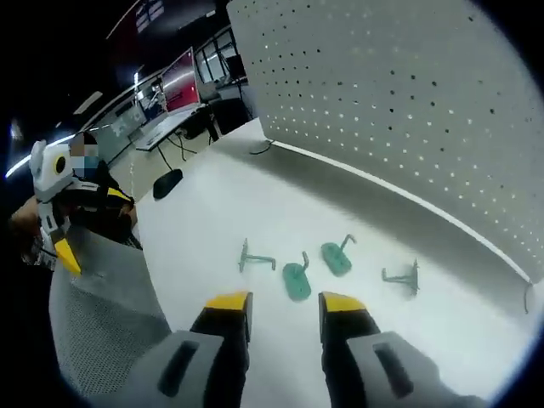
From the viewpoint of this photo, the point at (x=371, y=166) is 0.254 m away.
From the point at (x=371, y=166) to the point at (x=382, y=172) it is 0.020 m.
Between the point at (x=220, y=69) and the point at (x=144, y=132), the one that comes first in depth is the point at (x=144, y=132).
